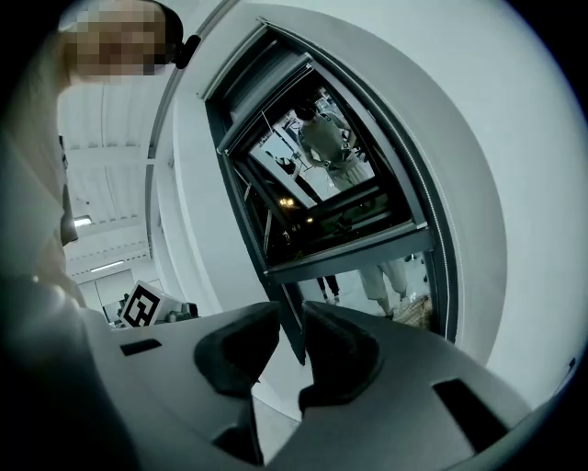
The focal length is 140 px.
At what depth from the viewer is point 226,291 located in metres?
0.542

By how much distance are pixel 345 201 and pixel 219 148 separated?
0.973 meters

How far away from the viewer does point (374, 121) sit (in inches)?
12.70

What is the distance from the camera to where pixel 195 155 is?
0.618 m

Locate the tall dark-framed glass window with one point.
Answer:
[322,174]

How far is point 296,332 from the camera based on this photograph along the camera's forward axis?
74.3 cm

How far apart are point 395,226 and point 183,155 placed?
988mm

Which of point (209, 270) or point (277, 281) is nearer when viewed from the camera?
point (209, 270)

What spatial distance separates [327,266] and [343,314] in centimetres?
47.0

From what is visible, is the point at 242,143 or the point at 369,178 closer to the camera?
the point at 242,143

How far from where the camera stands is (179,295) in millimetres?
2145

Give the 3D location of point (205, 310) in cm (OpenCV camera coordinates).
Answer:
(-79.3, 69.9, 108.7)

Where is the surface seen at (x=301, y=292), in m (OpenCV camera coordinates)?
(0.074, 0.393, 0.906)

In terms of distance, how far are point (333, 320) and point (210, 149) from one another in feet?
3.302

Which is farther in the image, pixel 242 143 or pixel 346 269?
pixel 242 143

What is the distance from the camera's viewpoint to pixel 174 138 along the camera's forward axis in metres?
0.580

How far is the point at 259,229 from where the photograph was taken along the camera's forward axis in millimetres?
799

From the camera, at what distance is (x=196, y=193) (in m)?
0.573
